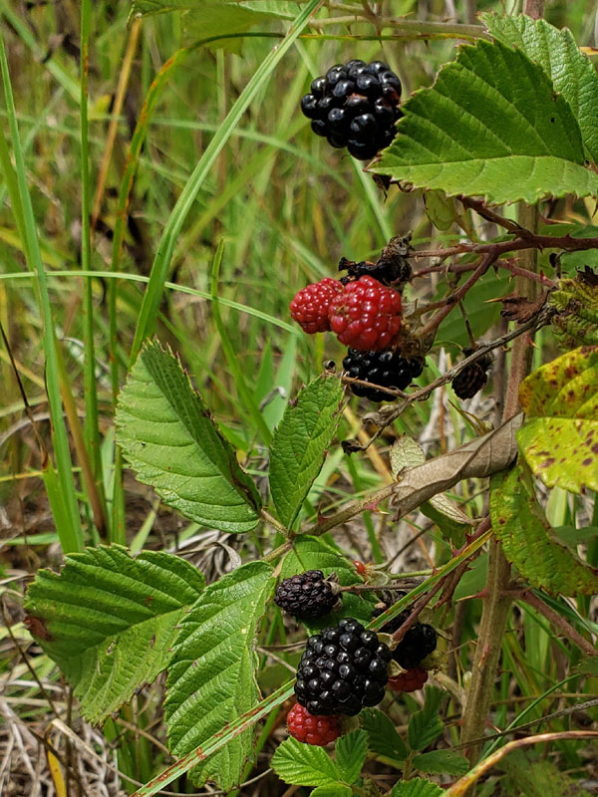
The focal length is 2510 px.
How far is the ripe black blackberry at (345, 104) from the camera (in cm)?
50.8
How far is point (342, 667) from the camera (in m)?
0.52
